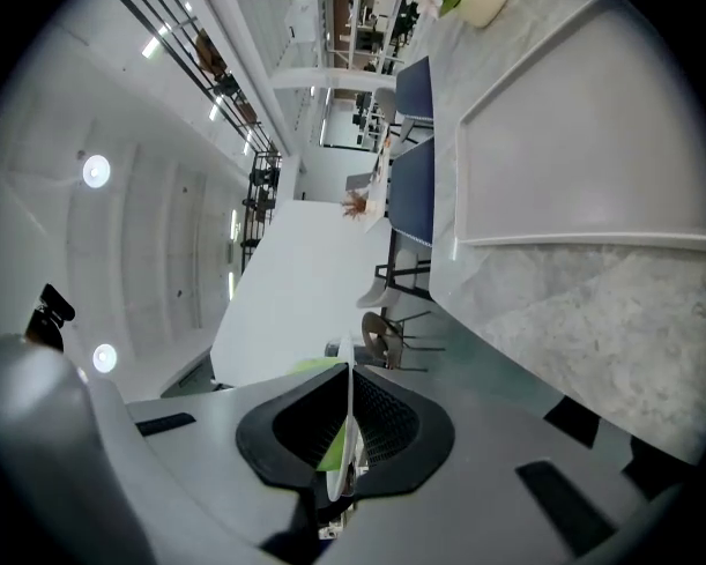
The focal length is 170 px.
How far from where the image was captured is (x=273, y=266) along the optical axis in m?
2.837

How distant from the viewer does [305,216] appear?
9.144 feet

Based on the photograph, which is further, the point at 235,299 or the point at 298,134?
the point at 298,134

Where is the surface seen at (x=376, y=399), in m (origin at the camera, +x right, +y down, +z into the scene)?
(0.012, 0.059, 0.078)

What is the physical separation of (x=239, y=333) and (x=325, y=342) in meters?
1.705

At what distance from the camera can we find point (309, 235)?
9.170 ft

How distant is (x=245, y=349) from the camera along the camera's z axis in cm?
296.7

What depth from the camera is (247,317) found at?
9.565ft

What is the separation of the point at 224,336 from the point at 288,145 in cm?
452.7

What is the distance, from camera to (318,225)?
9.148 feet

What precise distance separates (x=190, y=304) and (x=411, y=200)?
642.3cm

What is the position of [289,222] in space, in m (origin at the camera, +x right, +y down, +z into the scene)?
(-1.094, -1.037, 2.794)

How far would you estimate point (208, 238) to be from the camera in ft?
14.910

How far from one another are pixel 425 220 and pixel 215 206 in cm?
648.5

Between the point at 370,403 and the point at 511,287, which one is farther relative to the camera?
the point at 511,287

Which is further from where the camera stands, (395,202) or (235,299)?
(235,299)

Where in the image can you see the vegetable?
(337, 451)

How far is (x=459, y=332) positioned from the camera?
1244 mm
